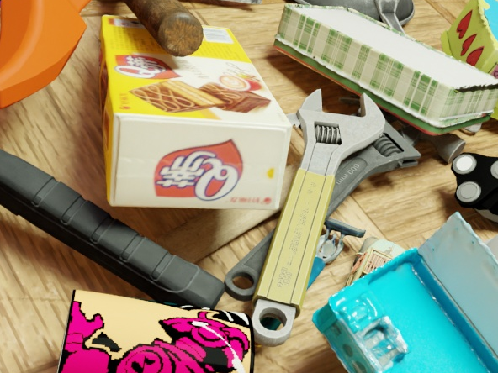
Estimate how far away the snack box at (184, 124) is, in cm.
56.1
